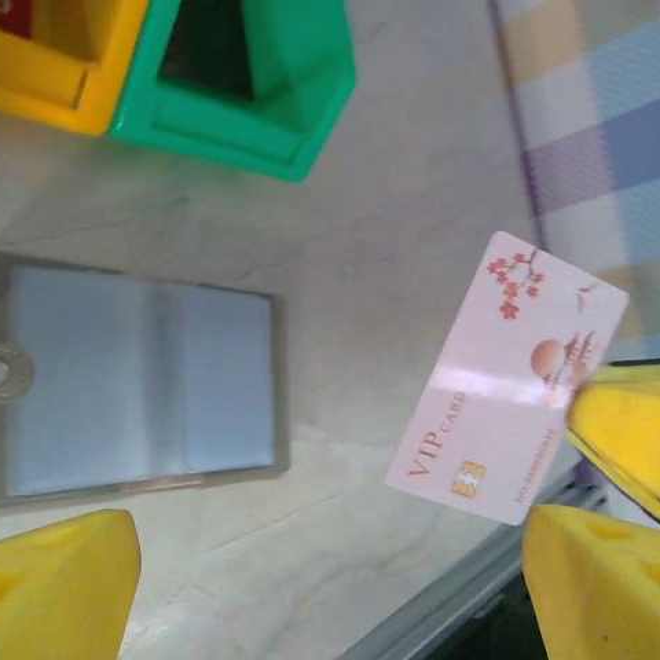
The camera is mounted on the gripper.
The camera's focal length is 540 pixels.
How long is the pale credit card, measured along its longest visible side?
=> 0.085 meters
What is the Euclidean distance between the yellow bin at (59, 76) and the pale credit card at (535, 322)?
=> 0.204 meters
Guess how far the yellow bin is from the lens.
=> 0.214 meters
